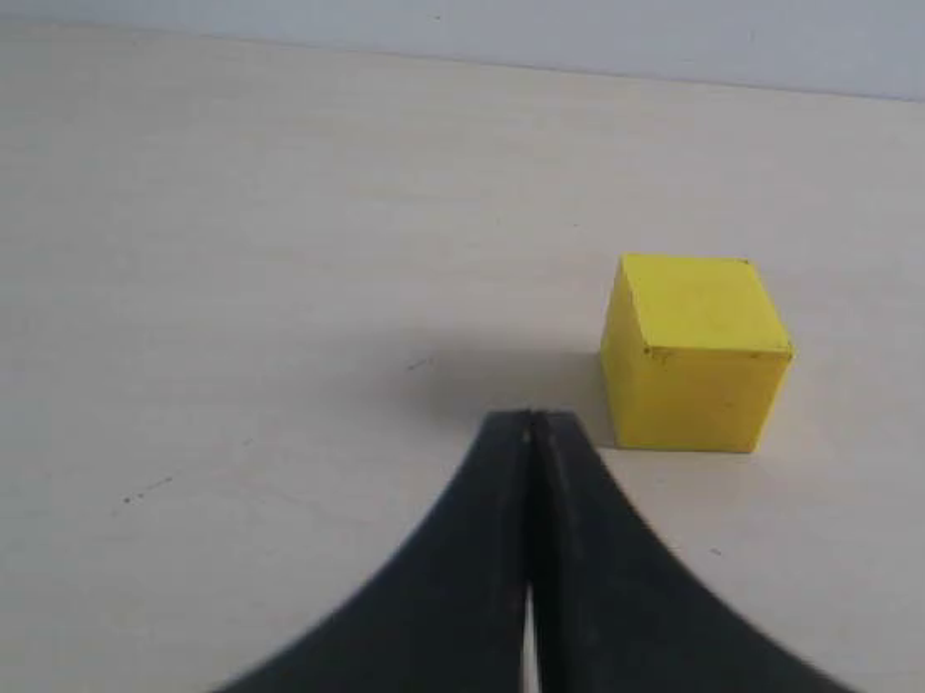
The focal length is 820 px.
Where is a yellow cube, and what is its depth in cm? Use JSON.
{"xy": [695, 354], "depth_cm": 31.9}
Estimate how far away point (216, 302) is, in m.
0.40
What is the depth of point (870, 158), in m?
0.60
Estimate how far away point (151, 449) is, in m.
0.33
